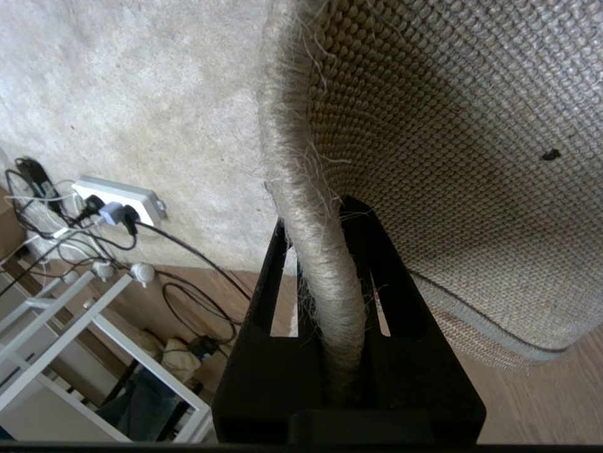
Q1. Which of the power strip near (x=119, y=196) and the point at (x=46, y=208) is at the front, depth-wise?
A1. The power strip near (x=119, y=196).

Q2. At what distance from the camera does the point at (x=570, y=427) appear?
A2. Roughly 0.552 metres.

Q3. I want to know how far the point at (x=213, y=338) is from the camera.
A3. Roughly 1.068 metres.

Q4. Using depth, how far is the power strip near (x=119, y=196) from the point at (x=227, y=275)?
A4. Roughly 0.235 metres.

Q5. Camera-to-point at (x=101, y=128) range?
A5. Roughly 0.634 metres.

